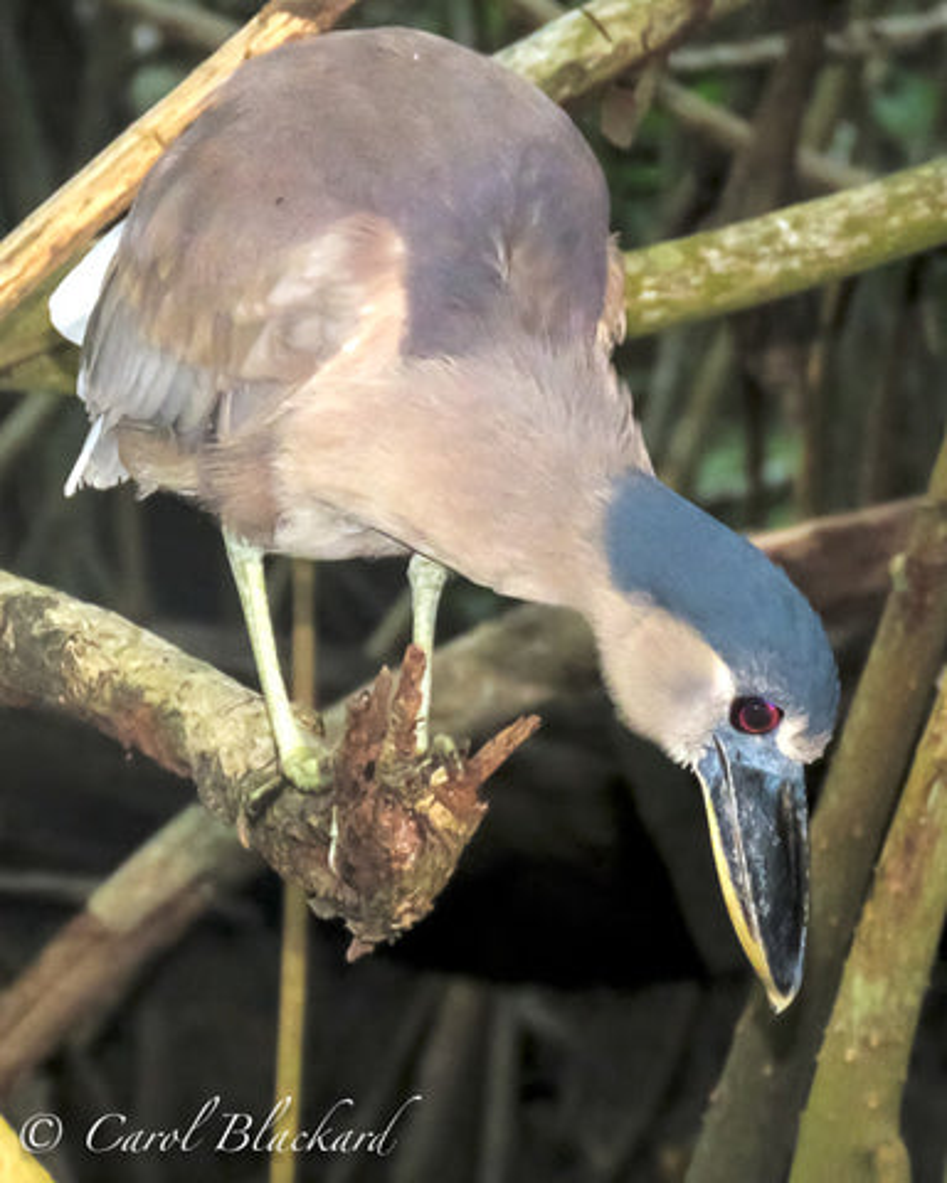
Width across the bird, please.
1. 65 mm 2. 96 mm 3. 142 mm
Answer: 3.
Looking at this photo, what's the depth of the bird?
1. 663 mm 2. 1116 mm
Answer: 1.
